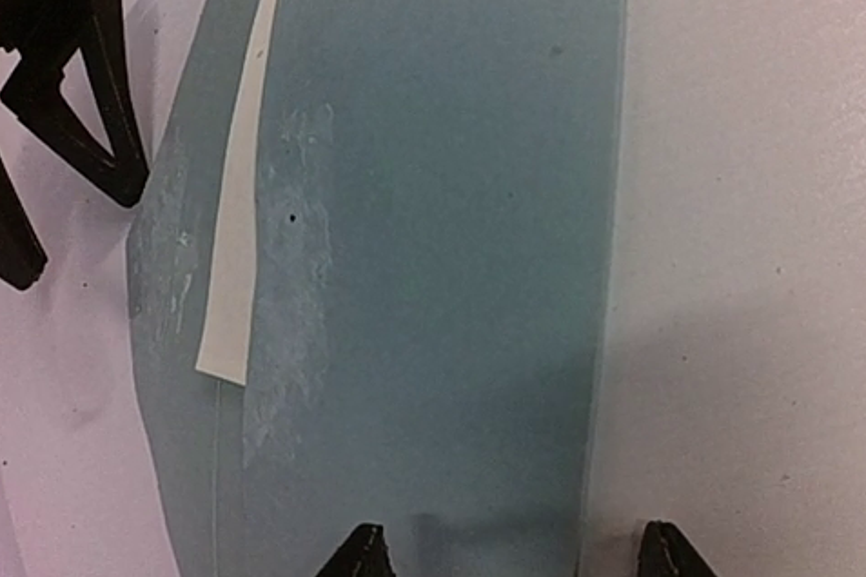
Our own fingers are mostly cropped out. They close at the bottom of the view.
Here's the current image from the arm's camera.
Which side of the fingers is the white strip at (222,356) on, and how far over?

Looks like 0.081 m to the left.

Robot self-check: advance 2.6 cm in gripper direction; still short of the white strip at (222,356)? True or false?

True.

